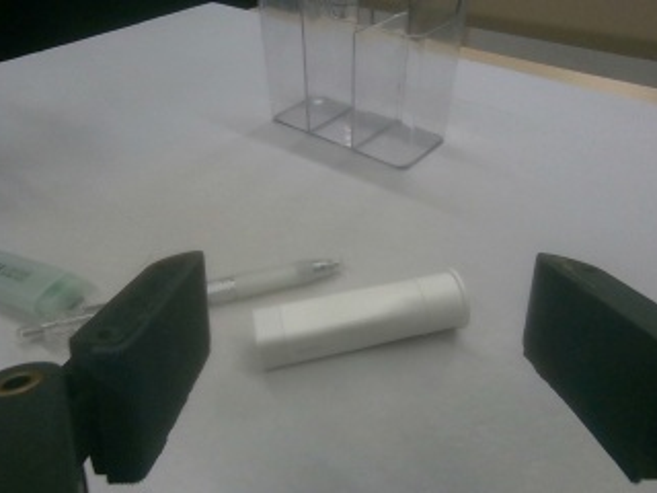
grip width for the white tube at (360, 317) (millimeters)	24
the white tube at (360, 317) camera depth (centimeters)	18.0
